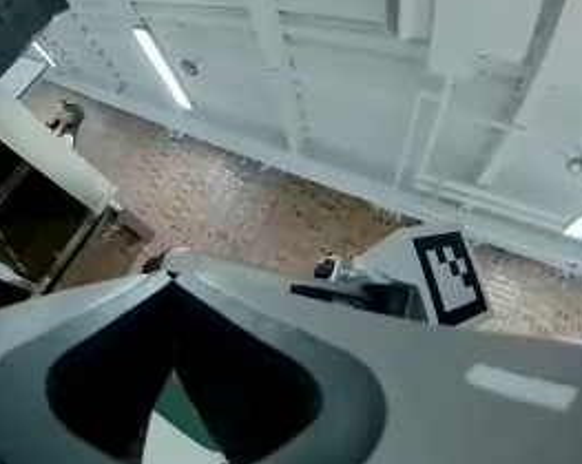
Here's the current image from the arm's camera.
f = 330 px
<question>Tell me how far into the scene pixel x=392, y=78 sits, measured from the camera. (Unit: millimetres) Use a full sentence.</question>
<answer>Seen from the camera, pixel x=392, y=78 lies at a depth of 2498 millimetres.</answer>
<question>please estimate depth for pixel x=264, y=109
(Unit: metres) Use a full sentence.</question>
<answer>In this image, the depth of pixel x=264, y=109 is roughly 3.696 metres.</answer>
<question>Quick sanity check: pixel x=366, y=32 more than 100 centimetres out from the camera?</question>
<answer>yes</answer>
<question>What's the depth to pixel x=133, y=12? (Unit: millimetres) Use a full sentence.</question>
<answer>The depth of pixel x=133, y=12 is 2791 millimetres.</answer>
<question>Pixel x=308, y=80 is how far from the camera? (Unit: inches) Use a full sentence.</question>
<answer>Measured from the camera, pixel x=308, y=80 is 114.9 inches away.</answer>
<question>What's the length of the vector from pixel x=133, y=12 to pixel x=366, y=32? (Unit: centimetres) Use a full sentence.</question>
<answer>Between pixel x=133, y=12 and pixel x=366, y=32, the distance is 252.6 centimetres.</answer>
